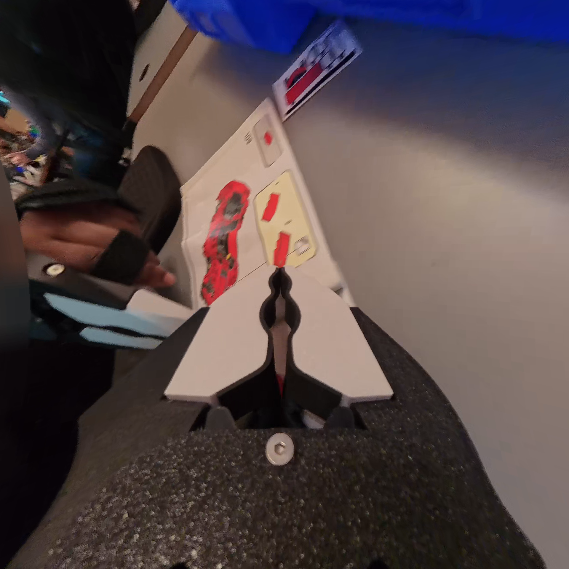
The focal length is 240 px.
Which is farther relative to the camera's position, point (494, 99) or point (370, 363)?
point (494, 99)

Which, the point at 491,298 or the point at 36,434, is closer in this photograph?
the point at 491,298

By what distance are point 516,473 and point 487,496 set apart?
53 mm

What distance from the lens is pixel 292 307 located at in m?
0.10

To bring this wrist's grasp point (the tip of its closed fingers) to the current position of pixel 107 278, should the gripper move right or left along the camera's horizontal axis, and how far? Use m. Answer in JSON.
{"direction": "left", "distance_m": 0.107}

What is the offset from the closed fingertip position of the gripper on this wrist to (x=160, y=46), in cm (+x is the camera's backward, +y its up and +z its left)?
(-28.1, 41.6, 22.0)

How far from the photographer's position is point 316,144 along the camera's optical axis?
0.17 meters

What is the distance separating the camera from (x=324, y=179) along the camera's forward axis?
15.5 cm

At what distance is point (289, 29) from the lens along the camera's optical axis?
0.18 meters

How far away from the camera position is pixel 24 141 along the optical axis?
256.5cm

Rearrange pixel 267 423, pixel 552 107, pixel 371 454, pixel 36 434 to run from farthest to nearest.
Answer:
pixel 36 434 → pixel 267 423 → pixel 552 107 → pixel 371 454

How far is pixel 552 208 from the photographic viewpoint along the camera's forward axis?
88 mm

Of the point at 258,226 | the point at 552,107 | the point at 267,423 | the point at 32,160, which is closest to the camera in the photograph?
the point at 552,107

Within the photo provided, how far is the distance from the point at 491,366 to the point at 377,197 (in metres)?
0.09

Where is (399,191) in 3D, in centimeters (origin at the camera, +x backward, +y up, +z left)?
(-12.3, 4.8, -6.0)

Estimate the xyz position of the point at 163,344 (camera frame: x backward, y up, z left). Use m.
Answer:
(-0.079, -0.020, 0.040)

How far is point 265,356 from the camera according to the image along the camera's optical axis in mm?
75

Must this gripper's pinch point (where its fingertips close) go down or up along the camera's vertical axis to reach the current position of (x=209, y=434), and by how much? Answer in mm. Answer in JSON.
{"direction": "down", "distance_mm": 41}

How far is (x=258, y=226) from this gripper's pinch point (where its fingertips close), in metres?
0.05

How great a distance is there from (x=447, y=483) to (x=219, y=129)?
308mm

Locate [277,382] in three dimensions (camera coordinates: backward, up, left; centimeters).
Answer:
(-13.9, -5.7, 0.4)

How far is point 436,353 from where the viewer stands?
0.325ft

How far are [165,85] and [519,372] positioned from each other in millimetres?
565

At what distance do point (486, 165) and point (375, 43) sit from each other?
0.12m

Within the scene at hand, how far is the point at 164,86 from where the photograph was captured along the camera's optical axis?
0.40 metres

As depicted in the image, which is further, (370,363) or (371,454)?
(370,363)

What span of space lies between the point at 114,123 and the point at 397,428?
918 millimetres
